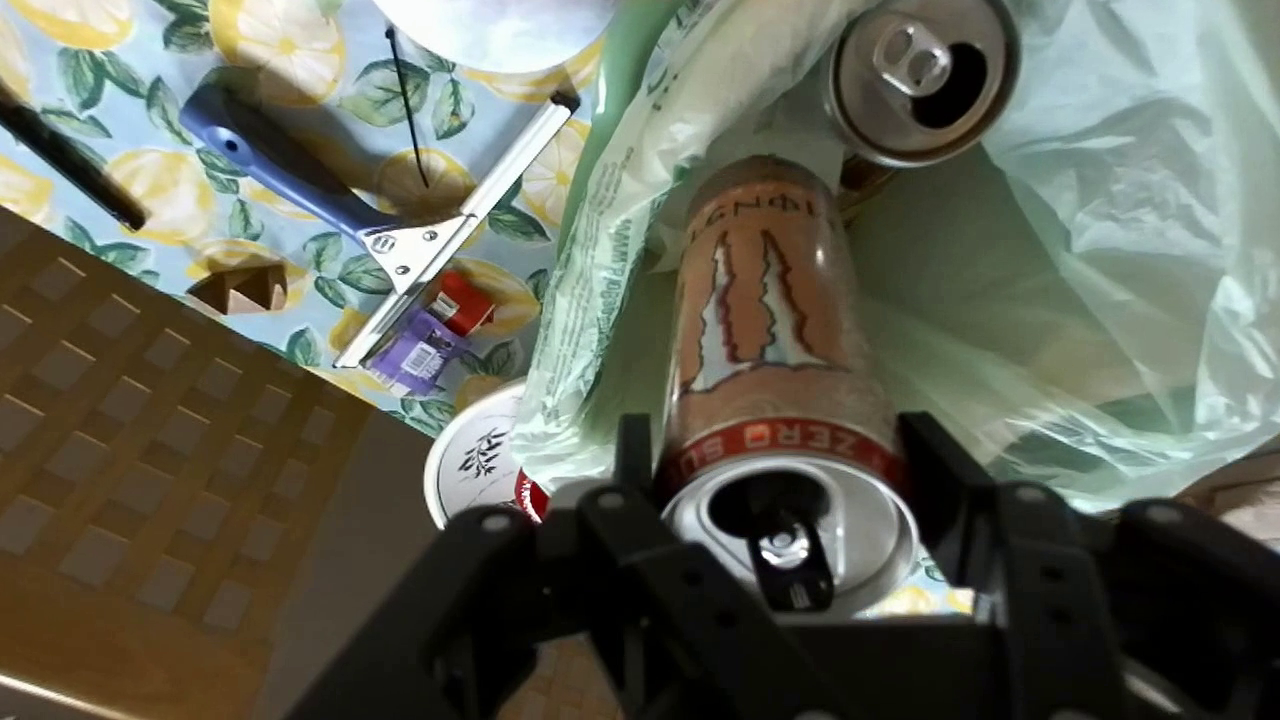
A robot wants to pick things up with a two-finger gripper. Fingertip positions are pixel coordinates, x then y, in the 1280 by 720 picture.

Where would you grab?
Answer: [[225, 248], [270, 320]]

